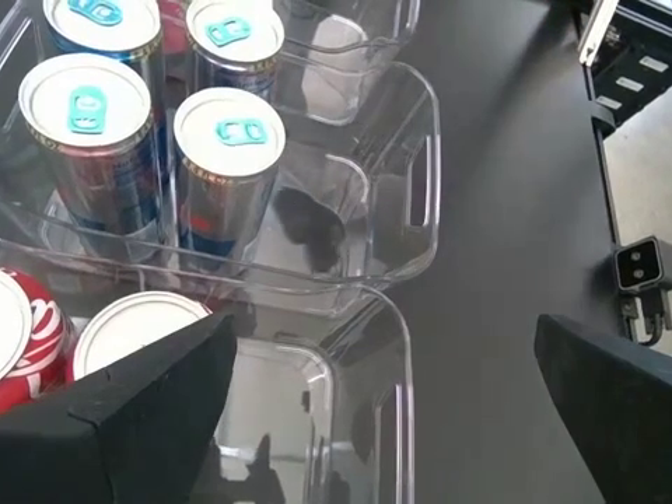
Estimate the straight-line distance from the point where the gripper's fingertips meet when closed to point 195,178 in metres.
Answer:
0.141

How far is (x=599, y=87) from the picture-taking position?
73.0 centimetres

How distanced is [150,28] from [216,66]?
0.113 feet

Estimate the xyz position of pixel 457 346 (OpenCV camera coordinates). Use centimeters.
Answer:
(9.7, 7.6, 35.9)

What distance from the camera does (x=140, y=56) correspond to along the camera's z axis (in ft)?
0.732

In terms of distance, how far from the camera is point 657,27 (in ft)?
2.151

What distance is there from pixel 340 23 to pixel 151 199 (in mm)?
320

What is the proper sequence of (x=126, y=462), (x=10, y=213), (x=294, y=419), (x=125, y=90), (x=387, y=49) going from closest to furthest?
(x=126, y=462)
(x=125, y=90)
(x=10, y=213)
(x=294, y=419)
(x=387, y=49)

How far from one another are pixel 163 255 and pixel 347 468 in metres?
0.182

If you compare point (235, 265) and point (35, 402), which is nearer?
point (35, 402)

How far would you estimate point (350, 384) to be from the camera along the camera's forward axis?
0.992ft

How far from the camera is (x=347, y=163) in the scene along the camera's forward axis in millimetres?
402

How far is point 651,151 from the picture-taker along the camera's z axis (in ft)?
6.329

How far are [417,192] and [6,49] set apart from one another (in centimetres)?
24.7

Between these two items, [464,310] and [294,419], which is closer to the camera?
[294,419]

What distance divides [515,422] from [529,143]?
294 millimetres

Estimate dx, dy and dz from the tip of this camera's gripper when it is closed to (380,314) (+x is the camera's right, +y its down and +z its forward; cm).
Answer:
(1.2, 1.6, 15.1)

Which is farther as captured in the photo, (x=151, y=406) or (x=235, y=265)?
(x=235, y=265)

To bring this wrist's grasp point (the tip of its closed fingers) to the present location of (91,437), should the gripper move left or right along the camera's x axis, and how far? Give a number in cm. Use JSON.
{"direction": "left", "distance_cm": 4.4}

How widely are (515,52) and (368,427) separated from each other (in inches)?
19.00

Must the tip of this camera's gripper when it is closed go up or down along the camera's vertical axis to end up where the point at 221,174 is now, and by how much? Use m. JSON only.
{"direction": "up", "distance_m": 0.055}

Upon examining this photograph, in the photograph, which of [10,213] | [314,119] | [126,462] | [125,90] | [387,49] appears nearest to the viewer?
[126,462]

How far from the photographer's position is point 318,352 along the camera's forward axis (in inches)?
12.75

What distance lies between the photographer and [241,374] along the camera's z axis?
305mm

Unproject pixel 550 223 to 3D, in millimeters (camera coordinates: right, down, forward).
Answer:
(214, -28, 442)

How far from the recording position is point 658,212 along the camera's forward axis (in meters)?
1.769

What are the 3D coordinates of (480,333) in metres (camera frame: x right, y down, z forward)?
(0.120, 0.068, 0.369)
